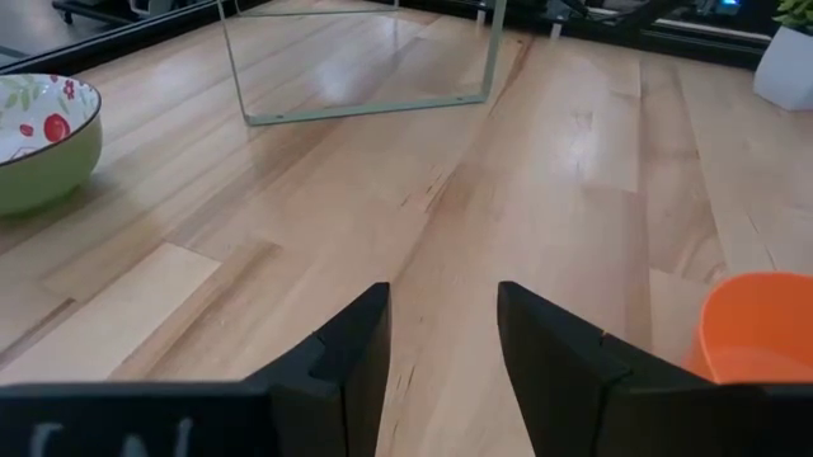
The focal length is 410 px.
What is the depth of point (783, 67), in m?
0.423
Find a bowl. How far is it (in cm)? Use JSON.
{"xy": [48, 102], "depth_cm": 27.1}
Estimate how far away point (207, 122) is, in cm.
34.1
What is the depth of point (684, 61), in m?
0.523
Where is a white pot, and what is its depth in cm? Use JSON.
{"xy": [783, 80], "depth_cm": 42.6}
